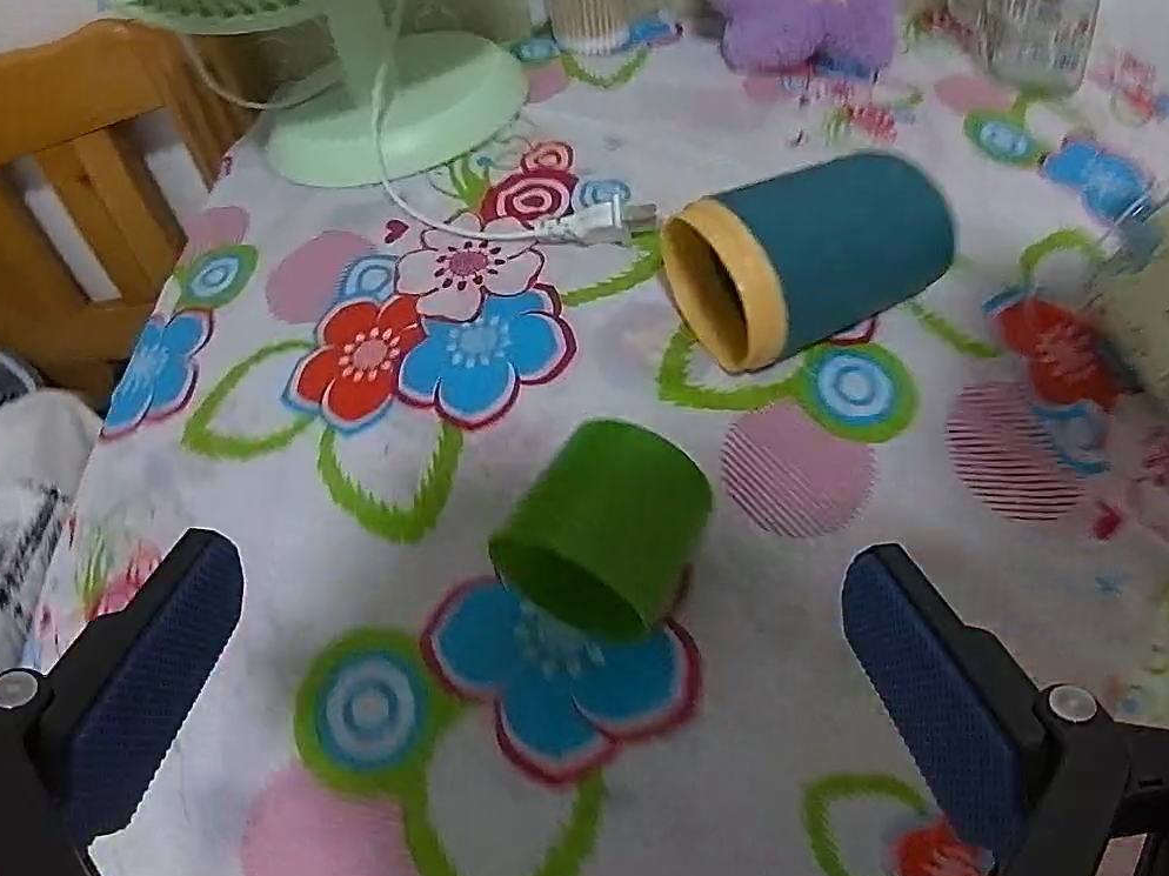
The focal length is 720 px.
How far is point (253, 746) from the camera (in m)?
0.19
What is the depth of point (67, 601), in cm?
23.4
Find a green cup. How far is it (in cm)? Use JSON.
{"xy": [599, 542], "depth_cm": 17.9}
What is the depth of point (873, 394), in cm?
25.0
